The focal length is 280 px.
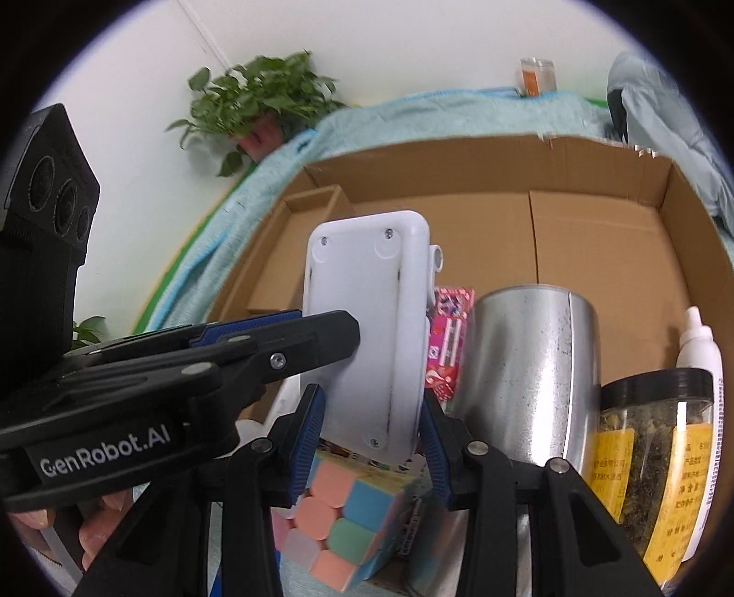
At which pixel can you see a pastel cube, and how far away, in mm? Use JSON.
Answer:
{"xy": [341, 524], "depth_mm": 100}

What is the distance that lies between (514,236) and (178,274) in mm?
548

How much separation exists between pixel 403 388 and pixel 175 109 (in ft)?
3.237

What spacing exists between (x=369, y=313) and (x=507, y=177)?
29.2 centimetres

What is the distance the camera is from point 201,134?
2.136 feet

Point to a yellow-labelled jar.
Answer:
[652, 450]

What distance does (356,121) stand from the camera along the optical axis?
61.3cm

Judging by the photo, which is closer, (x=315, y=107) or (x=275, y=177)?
(x=275, y=177)

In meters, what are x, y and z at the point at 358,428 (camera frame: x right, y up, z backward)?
(-0.004, -0.050, -0.120)

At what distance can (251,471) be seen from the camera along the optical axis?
65 mm

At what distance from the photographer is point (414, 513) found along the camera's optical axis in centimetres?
11.5

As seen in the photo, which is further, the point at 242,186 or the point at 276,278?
the point at 242,186

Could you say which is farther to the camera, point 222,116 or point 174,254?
point 174,254

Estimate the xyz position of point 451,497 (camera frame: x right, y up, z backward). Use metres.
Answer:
(0.023, -0.050, -0.064)

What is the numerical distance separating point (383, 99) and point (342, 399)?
0.907m

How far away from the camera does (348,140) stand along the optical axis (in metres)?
0.582

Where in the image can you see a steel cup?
[523,368]

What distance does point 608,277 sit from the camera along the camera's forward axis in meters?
0.186

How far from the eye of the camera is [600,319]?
0.571 feet

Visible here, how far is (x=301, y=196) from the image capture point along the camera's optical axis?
0.320m
